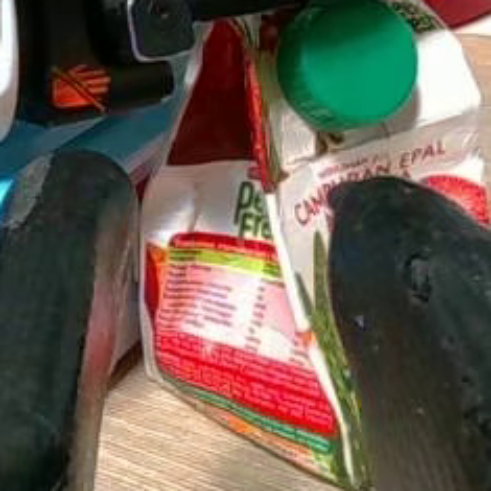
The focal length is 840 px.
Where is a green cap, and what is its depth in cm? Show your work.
Pixel: (343, 53)
Endpoints: (278, 77), (416, 52)
Span in pixels = √((416 − 278)² + (77 − 52)²) = 140 px
Physical span ≈ 3.1 cm
Depth = focal length × physical span / span in pixels = 840 × 3.1 / 140 = 18.6 cm
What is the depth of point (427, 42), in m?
0.192
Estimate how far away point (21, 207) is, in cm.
8.4
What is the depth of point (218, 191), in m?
0.204
